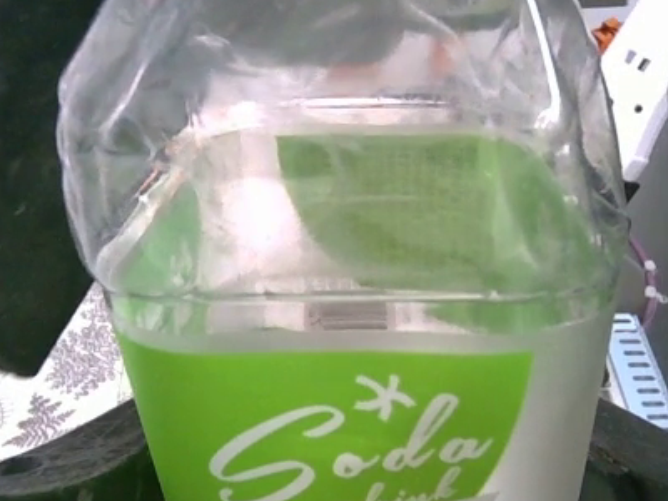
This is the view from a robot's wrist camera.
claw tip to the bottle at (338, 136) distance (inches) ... 4
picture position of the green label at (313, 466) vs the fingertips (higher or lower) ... lower
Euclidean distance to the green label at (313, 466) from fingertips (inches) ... 3
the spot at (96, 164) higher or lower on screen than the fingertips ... higher
